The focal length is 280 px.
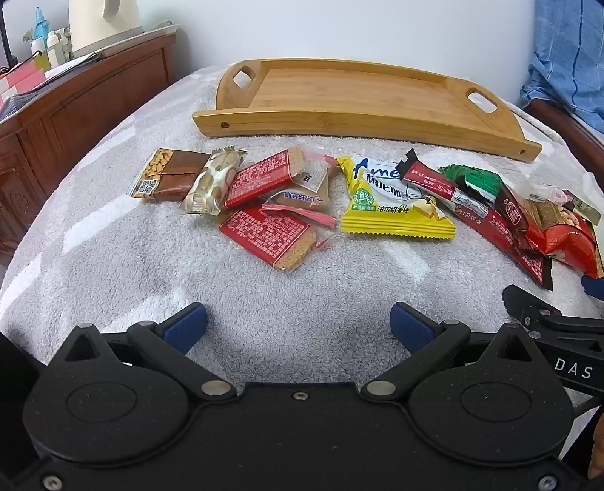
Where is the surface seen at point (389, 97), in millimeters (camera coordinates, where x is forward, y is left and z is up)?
(315, -114, 179)

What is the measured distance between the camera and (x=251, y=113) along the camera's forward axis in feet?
0.76

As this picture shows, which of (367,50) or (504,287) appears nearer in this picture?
(504,287)

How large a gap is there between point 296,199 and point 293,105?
0.17m

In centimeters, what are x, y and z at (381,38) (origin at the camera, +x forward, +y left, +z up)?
(54.8, -20.1, 49.2)

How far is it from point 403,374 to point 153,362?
7.0cm

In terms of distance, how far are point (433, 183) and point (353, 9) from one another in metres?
0.60

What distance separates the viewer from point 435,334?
3.63 inches

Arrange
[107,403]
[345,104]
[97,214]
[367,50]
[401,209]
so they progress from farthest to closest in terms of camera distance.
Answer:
1. [367,50]
2. [345,104]
3. [97,214]
4. [401,209]
5. [107,403]

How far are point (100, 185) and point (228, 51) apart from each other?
57.2 centimetres

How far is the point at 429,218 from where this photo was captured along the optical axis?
16.5 cm

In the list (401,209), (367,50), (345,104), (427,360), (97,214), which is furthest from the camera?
(367,50)

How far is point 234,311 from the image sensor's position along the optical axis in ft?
0.49

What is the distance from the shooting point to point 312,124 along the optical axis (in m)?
0.24

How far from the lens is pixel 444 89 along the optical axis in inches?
14.96

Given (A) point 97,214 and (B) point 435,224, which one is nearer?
(B) point 435,224

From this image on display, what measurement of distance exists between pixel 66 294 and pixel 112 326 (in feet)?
0.19

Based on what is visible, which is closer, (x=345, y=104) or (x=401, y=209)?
(x=401, y=209)

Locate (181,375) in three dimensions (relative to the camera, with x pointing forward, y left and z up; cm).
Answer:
(6.3, 3.1, -3.6)

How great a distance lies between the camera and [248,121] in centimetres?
23.8

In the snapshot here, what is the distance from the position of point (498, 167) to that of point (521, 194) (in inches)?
1.58

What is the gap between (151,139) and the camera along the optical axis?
11.01 inches

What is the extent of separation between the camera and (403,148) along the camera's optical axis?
0.789ft
